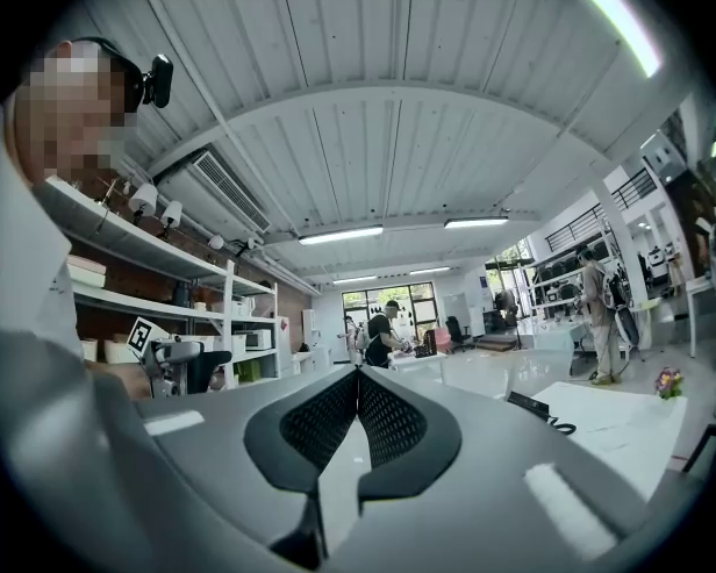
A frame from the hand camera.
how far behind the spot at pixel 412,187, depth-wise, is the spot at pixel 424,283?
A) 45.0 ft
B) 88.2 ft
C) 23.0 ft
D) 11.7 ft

D)

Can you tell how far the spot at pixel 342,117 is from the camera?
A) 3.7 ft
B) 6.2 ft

A)

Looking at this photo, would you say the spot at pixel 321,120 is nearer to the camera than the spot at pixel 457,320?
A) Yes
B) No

A)

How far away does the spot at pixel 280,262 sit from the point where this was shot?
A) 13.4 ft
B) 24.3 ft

A)

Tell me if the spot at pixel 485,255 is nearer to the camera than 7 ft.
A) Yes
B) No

B)

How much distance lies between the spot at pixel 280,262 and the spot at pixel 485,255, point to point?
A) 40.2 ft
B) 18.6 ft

B)

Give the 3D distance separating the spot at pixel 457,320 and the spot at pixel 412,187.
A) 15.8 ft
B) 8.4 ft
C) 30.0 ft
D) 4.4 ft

A)

